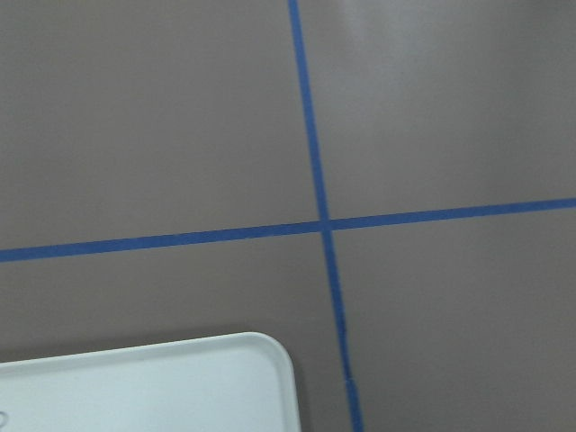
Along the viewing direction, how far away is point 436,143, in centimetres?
approximately 43.1 centimetres
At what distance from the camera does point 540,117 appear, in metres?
approximately 0.466 metres
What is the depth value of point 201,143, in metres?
approximately 0.380 metres
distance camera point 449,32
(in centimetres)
approximately 46.2 centimetres
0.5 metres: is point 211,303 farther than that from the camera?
nope
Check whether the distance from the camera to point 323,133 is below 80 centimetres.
yep
